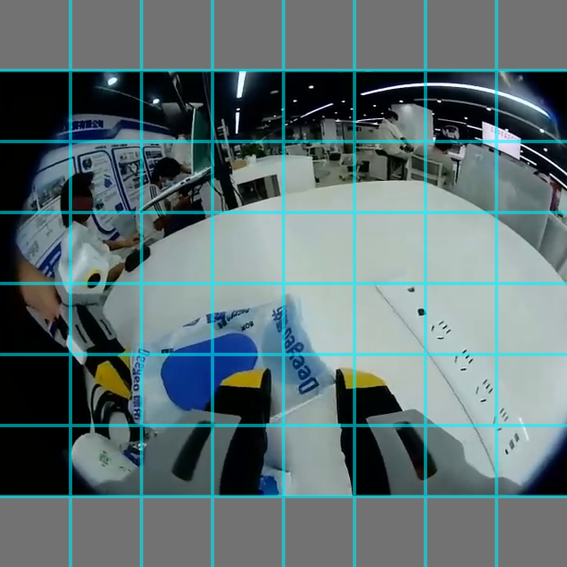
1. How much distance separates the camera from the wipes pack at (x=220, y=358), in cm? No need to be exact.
17cm
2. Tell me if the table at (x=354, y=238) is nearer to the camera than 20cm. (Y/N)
N
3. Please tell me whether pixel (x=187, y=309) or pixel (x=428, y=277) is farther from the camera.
Pixel (x=187, y=309)
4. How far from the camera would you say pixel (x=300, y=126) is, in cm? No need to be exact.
392cm
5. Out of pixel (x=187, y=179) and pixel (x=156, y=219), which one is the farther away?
Pixel (x=156, y=219)
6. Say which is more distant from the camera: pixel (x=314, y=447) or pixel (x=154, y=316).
Pixel (x=154, y=316)
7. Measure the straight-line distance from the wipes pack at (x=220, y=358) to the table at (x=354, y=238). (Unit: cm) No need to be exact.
27cm
